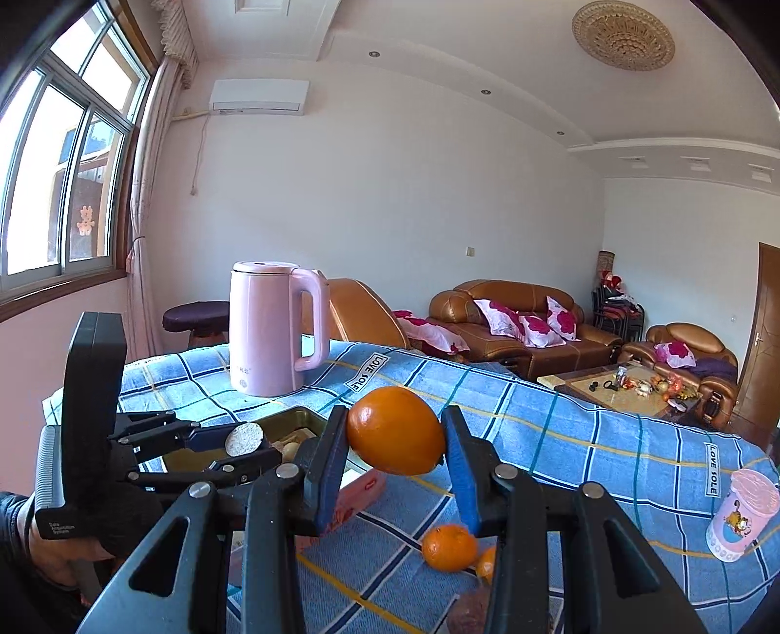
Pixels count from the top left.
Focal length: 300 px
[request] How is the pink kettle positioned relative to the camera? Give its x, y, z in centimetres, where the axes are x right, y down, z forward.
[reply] (-20.5, 4.3, 45.6)
